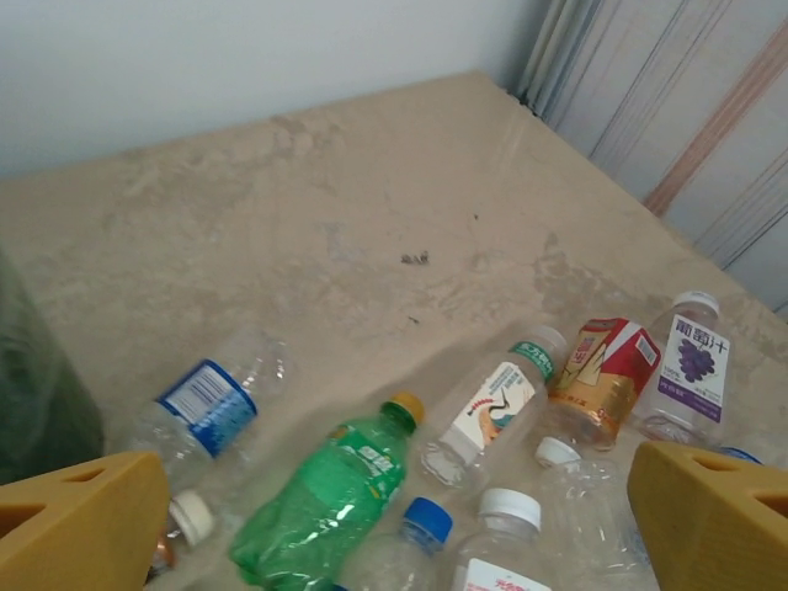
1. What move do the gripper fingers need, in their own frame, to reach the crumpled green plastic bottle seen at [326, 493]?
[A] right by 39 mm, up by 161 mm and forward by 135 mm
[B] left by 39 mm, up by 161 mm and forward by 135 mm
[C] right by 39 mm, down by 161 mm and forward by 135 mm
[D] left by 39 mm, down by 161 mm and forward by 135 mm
[D] left by 39 mm, down by 161 mm and forward by 135 mm
